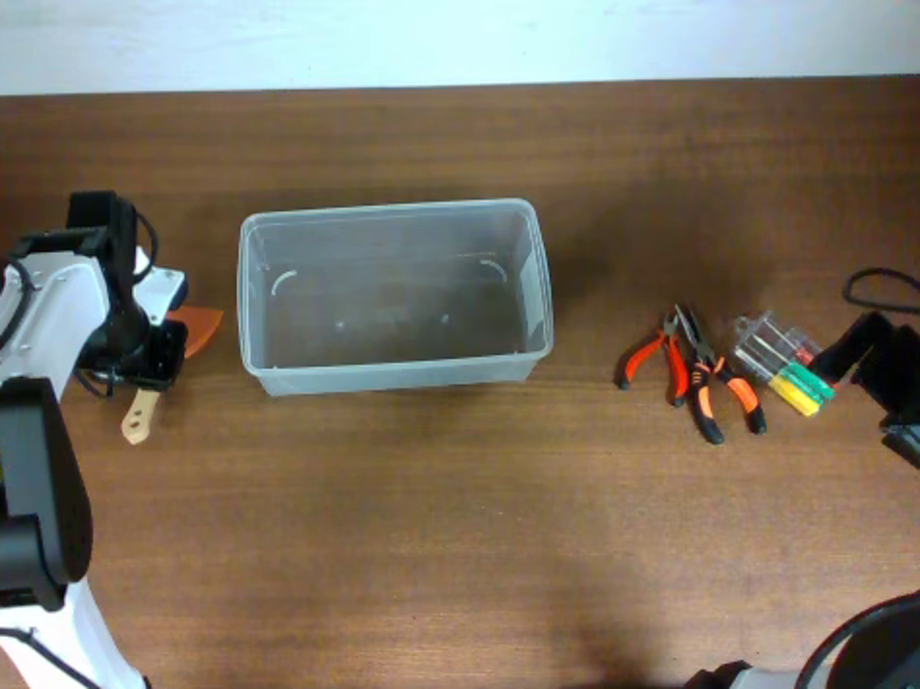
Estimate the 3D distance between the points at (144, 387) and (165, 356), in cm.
3.9
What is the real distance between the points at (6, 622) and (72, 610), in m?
0.039
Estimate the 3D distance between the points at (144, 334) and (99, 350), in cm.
4.1
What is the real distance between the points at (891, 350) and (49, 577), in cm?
65.1
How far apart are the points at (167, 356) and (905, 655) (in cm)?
63.3
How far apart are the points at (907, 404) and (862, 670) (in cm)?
30.6
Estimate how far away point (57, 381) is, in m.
0.571
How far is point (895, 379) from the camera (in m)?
0.715
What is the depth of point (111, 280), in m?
0.696
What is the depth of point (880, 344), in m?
0.736
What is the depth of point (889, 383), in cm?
71.4
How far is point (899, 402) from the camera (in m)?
0.707
